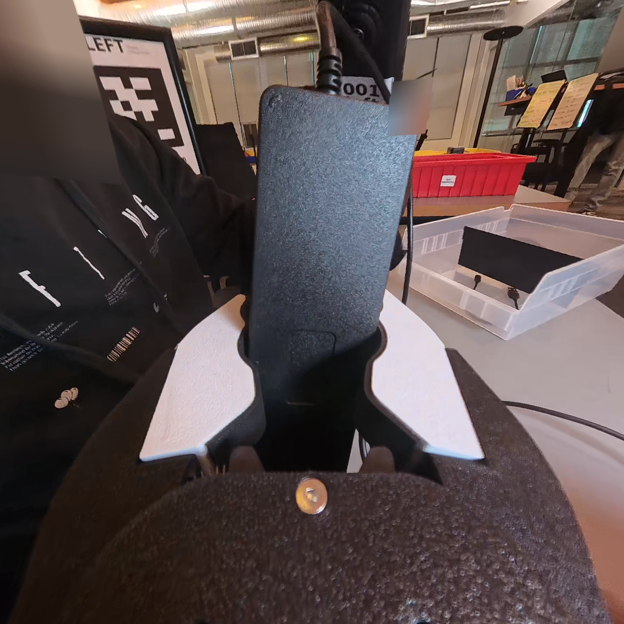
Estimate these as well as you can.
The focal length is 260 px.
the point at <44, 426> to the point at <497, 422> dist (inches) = 11.3
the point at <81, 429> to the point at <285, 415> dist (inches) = 8.8
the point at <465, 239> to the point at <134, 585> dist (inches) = 22.6
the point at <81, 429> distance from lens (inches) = 8.6
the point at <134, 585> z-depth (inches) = 1.6
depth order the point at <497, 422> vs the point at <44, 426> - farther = point at <44, 426>
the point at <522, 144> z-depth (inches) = 125.1
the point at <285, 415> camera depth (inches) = 4.0
